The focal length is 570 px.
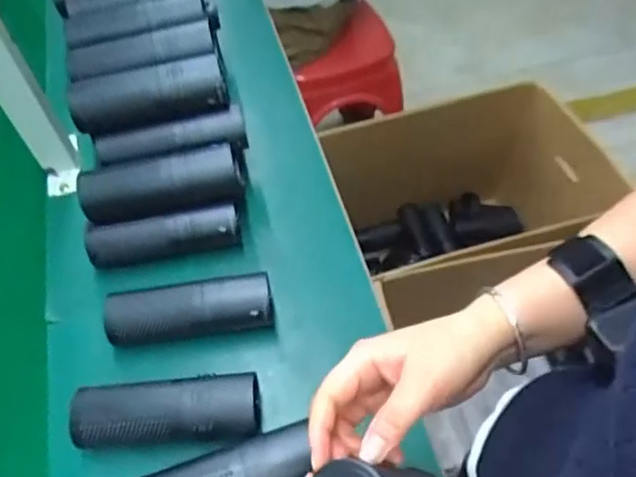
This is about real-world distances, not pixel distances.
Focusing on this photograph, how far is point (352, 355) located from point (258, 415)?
0.617ft

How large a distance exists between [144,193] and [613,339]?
45.7 cm

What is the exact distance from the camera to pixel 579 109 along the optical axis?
1.978 meters

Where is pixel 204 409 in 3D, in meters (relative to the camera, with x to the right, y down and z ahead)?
(-0.101, 0.152, 0.505)

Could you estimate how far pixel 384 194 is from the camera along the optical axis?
144.3 centimetres

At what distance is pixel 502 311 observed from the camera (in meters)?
0.369

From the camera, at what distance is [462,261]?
3.262ft

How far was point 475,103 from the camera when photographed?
1.208 m

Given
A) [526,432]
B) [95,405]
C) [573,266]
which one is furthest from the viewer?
[95,405]

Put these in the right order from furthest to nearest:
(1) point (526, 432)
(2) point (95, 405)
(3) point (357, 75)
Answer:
(3) point (357, 75) → (2) point (95, 405) → (1) point (526, 432)

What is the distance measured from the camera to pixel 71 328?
59.9 centimetres

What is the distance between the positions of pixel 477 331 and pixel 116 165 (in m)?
0.418

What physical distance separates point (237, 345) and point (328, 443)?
255 mm

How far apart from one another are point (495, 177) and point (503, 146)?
0.115 meters

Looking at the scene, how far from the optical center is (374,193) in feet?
4.737

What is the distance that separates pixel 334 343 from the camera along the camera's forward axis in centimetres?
60.0

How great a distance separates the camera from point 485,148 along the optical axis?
4.232 ft

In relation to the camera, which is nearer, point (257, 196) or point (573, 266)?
point (573, 266)

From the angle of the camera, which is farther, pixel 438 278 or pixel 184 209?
pixel 438 278

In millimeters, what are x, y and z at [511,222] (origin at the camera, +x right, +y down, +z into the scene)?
(497, -40, 1462)

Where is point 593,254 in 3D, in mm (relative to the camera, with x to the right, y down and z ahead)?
(178, 11, 368)

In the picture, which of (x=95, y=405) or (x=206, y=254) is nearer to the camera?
(x=95, y=405)

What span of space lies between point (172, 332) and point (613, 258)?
0.398 metres
